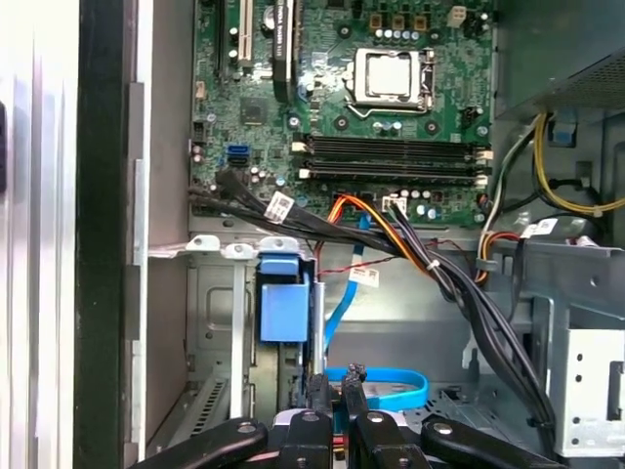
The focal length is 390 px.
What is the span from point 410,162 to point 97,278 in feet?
0.798

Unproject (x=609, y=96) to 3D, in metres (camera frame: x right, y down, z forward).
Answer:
(0.211, -0.101, 0.270)

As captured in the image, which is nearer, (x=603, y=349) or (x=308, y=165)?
(x=603, y=349)

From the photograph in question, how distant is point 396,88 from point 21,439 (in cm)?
43.2

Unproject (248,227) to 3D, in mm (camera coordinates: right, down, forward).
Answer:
(-52, -11, 320)

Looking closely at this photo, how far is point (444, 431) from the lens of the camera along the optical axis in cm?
11.1

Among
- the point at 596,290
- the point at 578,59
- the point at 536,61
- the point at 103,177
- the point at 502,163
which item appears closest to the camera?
the point at 103,177

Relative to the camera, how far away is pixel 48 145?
0.321 m

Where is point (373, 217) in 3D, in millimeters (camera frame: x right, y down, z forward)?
(44, -16, 272)

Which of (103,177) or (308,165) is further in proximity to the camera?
(308,165)

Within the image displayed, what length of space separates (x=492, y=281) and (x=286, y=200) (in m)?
0.170

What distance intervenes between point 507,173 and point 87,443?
33.2 centimetres

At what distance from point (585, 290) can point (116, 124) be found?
0.247 m

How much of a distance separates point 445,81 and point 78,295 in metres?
0.302

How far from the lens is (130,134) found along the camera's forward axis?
6.21 inches

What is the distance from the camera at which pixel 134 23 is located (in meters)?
0.156

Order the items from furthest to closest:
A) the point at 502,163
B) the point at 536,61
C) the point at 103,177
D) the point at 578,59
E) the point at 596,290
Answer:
the point at 502,163, the point at 536,61, the point at 578,59, the point at 596,290, the point at 103,177

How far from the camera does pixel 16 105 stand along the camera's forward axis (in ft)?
1.042

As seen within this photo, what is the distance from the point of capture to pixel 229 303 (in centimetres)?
32.7

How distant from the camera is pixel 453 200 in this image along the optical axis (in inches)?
12.63

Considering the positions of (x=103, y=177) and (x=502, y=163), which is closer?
(x=103, y=177)

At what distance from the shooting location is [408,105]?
311 millimetres

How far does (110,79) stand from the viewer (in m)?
0.152
